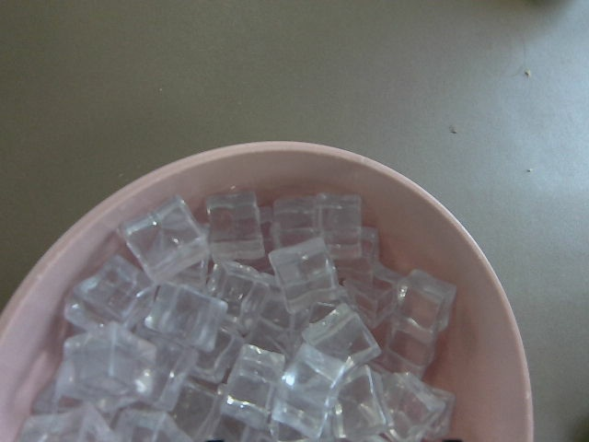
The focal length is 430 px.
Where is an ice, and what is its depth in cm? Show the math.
Position in the image: (167, 239)
Edge pixels: (136, 256), (196, 223)
Size in pixels = √((196 - 136)² + (256 - 223)²) = 68 px
Real size ≈ 2.5 cm
Depth = focal length · real size / size in pixels = 430 · 2.5 / 68 = 15.8 cm
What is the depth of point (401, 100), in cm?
30.0
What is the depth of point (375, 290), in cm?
20.7
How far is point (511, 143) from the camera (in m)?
0.333
